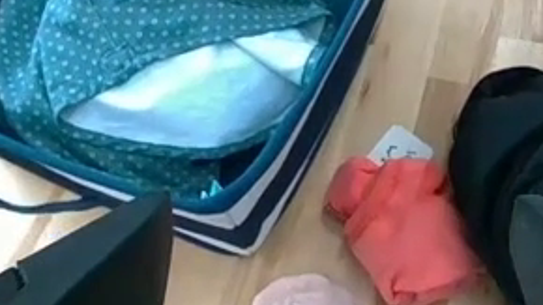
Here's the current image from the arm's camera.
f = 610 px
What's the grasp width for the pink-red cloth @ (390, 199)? ~6.5cm.
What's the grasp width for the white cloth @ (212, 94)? ~6.0cm.
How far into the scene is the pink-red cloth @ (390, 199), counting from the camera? ~36.1cm.
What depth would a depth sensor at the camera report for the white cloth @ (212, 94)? ~37.6cm.
